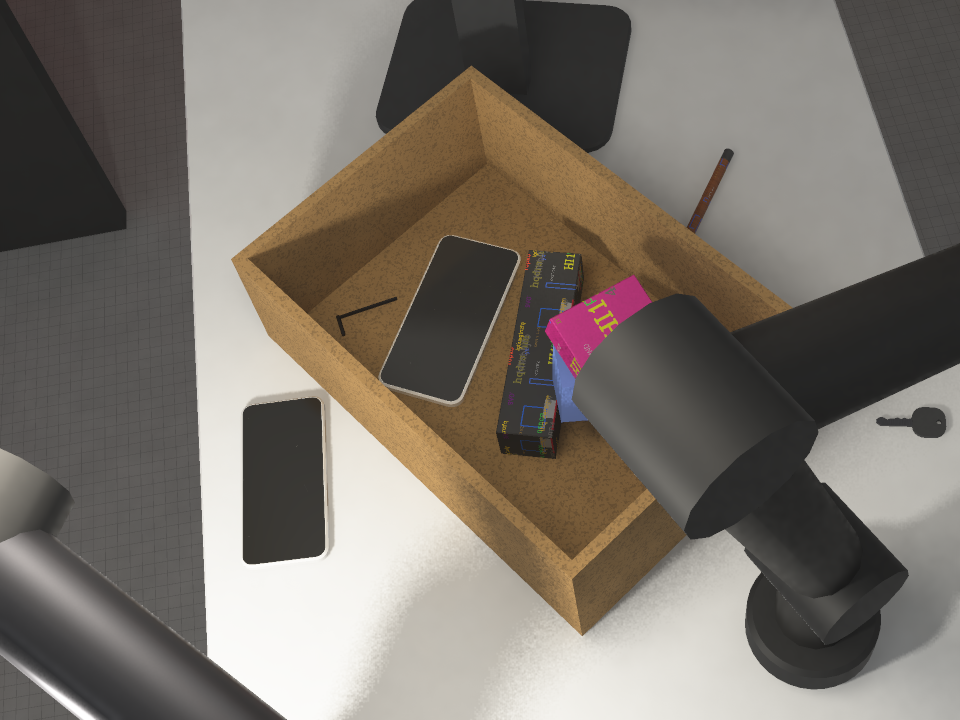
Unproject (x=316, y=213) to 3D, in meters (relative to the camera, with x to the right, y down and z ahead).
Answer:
(-0.131, -0.118, 1.158)

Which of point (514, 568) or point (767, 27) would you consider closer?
point (514, 568)

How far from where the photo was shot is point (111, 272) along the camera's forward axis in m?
2.45

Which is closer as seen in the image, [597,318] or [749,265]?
[597,318]

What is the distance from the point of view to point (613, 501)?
1.12 metres

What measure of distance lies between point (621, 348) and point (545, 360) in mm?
543

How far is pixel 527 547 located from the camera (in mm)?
1010

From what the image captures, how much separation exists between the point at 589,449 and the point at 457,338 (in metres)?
0.15

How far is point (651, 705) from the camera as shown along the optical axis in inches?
41.02

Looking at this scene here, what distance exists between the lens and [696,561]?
1091 mm

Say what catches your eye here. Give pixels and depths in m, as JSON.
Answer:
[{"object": "phone", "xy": [284, 484], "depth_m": 1.156}, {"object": "monitor", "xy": [534, 71], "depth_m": 1.331}]

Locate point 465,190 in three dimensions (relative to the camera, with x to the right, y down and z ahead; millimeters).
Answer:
(-13, -151, 1283)

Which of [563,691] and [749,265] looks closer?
[563,691]

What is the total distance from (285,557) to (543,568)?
0.22 m

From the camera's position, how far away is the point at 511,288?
122.7cm

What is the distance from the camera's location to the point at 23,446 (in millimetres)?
2302

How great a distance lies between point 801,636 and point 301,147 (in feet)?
2.11

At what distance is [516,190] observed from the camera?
1.28 meters
